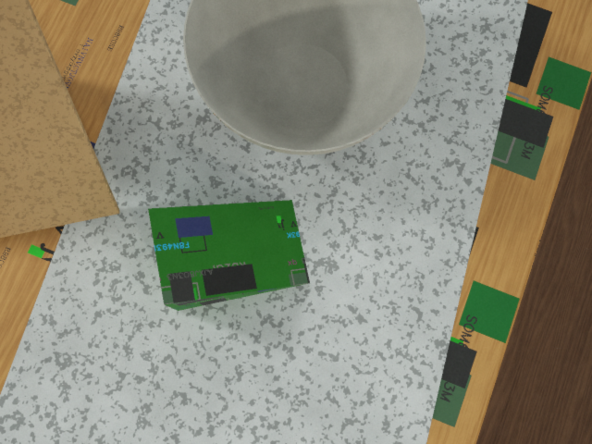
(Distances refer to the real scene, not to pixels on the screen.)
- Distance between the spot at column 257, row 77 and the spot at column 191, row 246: 13.8 cm
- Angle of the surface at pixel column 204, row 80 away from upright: 24 degrees
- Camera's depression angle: 78 degrees
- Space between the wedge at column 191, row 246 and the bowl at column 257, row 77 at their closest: 4.0 cm
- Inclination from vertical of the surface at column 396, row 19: 25 degrees
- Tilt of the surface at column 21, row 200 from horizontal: 59 degrees
